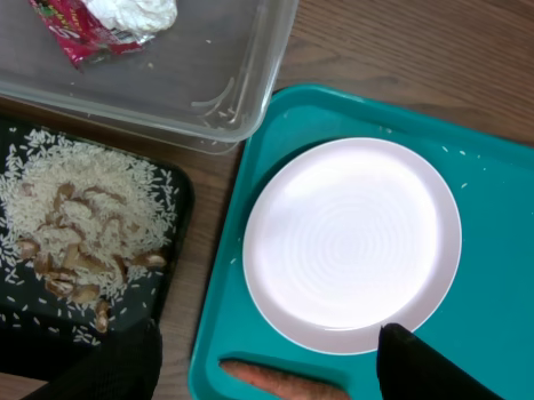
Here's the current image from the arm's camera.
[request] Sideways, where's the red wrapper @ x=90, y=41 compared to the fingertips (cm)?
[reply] left: 11.6 centimeters
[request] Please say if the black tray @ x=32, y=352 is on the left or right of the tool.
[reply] left
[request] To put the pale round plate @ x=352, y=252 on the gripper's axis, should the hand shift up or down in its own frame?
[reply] down
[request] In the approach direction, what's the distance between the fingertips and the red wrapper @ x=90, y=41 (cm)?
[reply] 18.9 centimeters
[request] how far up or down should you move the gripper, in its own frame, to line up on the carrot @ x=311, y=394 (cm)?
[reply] down: 22.0 centimeters
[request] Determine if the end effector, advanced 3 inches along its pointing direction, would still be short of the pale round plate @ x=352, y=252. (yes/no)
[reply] yes
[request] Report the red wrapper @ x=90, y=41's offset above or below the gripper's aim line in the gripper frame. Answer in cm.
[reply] up: 6.3 centimeters
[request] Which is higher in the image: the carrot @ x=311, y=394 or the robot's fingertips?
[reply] the robot's fingertips
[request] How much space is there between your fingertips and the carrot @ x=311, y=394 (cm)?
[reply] 26.9 centimeters
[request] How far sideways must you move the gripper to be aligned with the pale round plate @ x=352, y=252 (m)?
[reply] right: 0.071 meters
